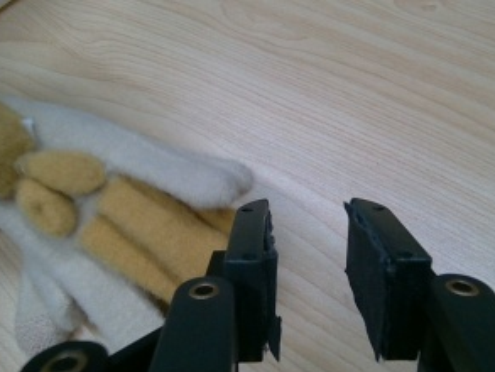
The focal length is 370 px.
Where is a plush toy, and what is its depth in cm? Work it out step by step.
Pixel: (108, 202)
Endpoints: (20, 347), (95, 117)
Apparent span = √((95 − 20)² + (347 − 117)²) = 242 px
Physical span ≈ 11.3 cm
Distance = focal length × physical span / apparent span = 370 × 11.3 / 242 = 17.3 cm
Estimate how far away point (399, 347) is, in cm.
7.6
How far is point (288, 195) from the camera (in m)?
0.193
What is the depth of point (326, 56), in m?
0.236
